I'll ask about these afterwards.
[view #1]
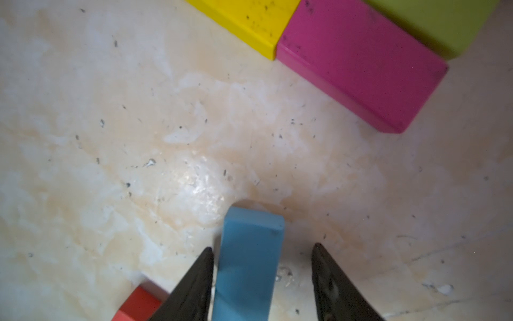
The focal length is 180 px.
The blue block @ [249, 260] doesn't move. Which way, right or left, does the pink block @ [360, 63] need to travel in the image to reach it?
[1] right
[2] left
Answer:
[2] left
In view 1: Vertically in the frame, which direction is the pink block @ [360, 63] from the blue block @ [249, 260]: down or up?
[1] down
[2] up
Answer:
[2] up
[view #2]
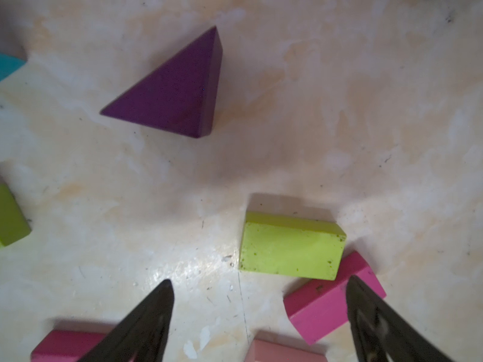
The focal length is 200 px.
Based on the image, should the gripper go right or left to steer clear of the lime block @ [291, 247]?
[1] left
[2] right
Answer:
[1] left
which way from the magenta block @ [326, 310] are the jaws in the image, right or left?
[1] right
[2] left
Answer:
[2] left
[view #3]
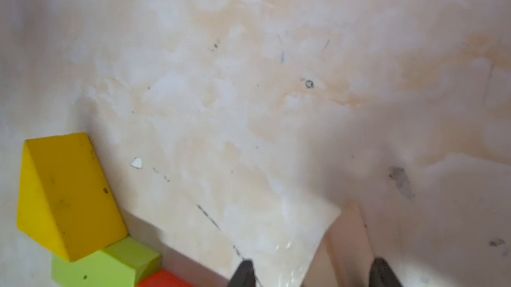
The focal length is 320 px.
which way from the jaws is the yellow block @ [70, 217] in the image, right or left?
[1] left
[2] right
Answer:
[1] left
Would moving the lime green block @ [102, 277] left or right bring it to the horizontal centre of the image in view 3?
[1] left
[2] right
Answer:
[2] right
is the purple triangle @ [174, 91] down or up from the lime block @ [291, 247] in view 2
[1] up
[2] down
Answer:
[1] up
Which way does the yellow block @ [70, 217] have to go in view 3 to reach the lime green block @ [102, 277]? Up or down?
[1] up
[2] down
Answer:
[2] down
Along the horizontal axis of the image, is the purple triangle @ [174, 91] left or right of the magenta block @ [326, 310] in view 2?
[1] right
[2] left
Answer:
[2] left
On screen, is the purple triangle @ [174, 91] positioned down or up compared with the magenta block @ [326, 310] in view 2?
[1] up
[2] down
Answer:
[1] up
